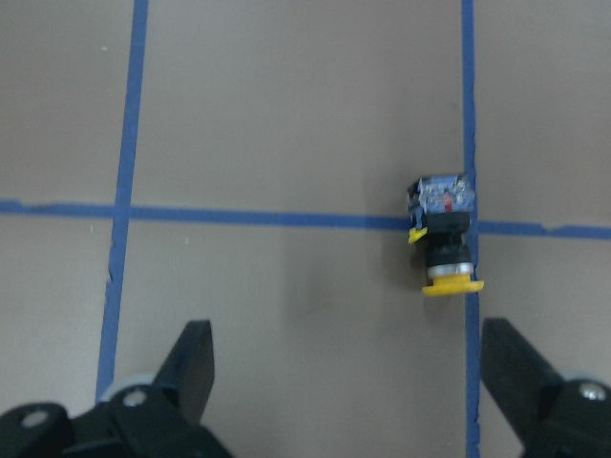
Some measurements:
range to the spot at pixel column 127, row 369:
280 mm
the spot at pixel column 326, row 402 range from camera:
289 mm
the spot at pixel column 428, row 179 vs the spot at pixel column 549, row 441 nearer:
The spot at pixel column 549, row 441
